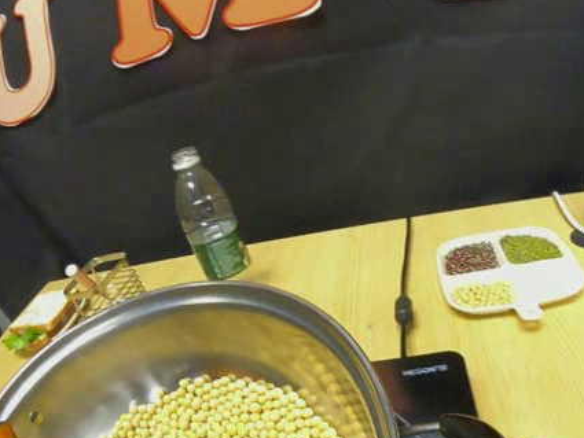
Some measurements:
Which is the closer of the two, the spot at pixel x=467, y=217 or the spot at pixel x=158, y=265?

the spot at pixel x=467, y=217

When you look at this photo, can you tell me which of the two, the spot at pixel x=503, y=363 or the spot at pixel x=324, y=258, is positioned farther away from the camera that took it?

the spot at pixel x=324, y=258

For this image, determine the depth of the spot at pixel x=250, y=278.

~64.1cm

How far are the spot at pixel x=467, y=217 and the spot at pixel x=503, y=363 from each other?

~31.9cm

